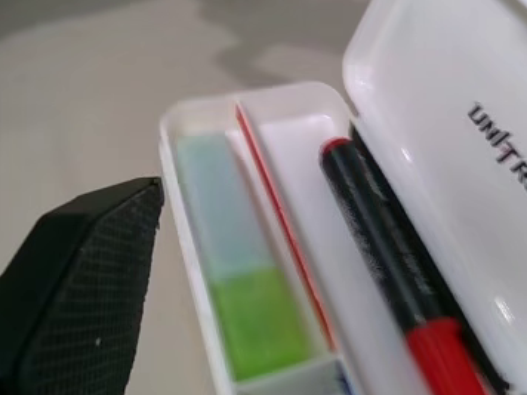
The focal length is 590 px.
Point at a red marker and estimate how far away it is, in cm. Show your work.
Position in the image: (432, 333)
Edges: (382, 293), (425, 271)
Size in pixels = √((425 - 382)² + (293 - 271)²) = 48 px
Actual size ≈ 1.7 cm
Distance = focal length × actual size / size in pixels = 590 × 1.7 / 48 = 20.9 cm
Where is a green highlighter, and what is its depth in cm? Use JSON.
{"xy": [255, 306], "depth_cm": 21.2}
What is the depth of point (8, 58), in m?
0.33
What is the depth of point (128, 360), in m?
0.08
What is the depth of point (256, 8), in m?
0.38
